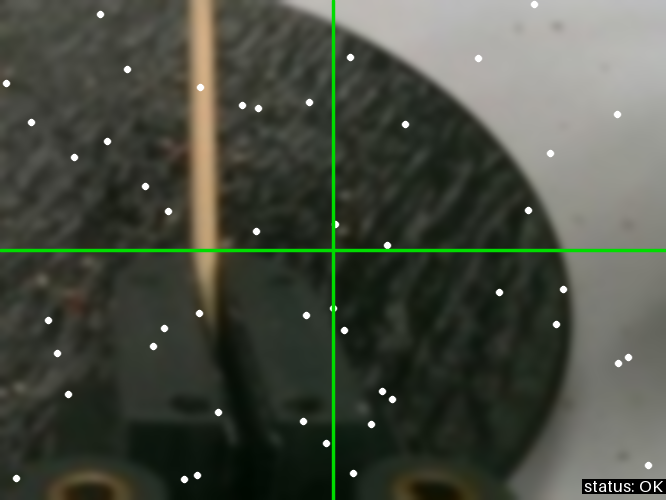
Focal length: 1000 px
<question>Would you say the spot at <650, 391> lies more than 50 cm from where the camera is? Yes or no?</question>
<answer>no</answer>
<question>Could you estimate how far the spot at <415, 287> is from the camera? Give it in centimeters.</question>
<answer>22.5 cm</answer>
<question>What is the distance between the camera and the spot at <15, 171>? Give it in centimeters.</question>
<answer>23.3 cm</answer>
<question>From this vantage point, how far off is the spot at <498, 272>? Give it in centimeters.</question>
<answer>22.8 cm</answer>
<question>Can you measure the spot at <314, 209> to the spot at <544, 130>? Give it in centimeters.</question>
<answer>9.9 cm</answer>
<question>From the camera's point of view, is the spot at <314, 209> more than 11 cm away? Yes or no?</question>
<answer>yes</answer>
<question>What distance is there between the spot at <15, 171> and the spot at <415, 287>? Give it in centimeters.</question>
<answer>9.7 cm</answer>
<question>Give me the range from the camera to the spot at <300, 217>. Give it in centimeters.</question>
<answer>24.1 cm</answer>
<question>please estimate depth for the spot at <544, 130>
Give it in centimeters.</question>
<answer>31.4 cm</answer>
